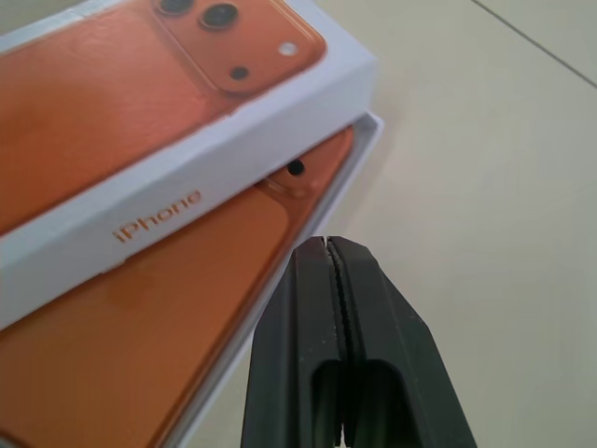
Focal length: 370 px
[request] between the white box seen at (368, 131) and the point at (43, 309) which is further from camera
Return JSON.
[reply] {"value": "white box seen at (368, 131)"}
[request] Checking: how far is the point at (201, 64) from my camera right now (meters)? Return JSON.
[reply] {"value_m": 0.130}
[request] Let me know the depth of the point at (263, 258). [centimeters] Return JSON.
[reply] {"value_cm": 13.6}
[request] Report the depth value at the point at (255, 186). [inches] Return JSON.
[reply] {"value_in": 5.6}
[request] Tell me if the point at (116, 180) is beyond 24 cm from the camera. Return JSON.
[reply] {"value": false}
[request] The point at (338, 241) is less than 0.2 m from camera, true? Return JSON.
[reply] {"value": true}
